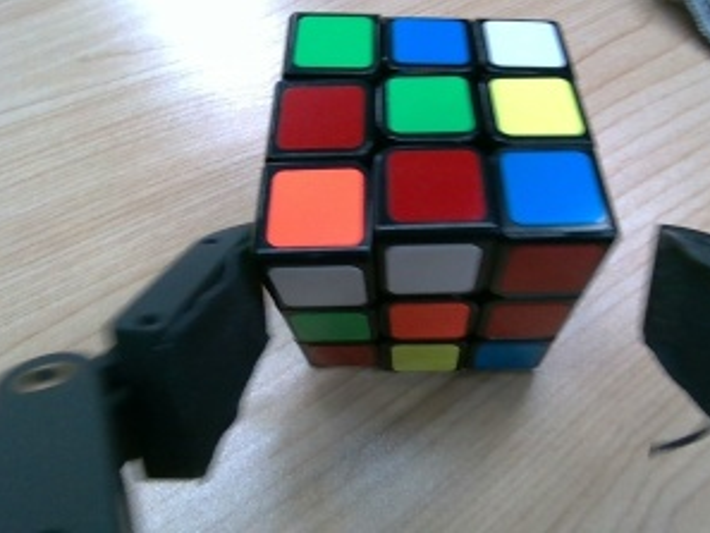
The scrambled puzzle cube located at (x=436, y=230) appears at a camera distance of 0.080 m.
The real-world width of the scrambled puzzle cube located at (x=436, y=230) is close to 0.053 m.
